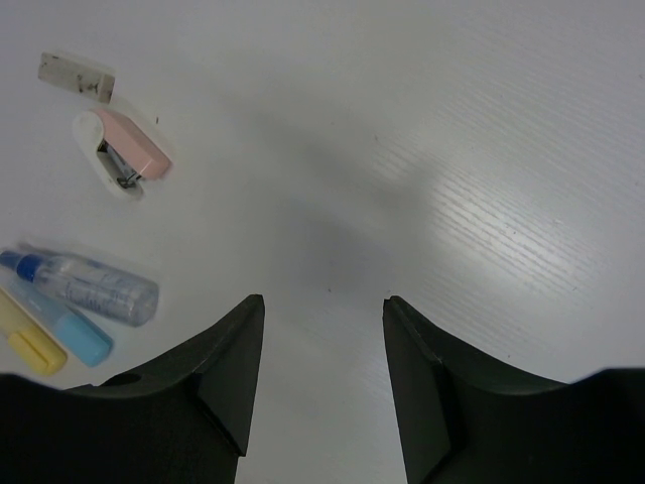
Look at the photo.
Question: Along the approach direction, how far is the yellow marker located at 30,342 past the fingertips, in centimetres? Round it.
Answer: 7cm.

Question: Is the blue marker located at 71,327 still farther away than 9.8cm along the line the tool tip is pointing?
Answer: Nope.

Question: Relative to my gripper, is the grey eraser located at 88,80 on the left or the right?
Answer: Left.

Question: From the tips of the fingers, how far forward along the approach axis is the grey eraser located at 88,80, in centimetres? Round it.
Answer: 20cm.

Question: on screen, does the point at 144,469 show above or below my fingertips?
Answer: Below.

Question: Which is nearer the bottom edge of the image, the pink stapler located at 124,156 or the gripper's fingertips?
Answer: The gripper's fingertips.

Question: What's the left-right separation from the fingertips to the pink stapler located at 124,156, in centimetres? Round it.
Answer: Left by 14cm.

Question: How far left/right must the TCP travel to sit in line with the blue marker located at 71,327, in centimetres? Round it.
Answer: Left by 20cm.

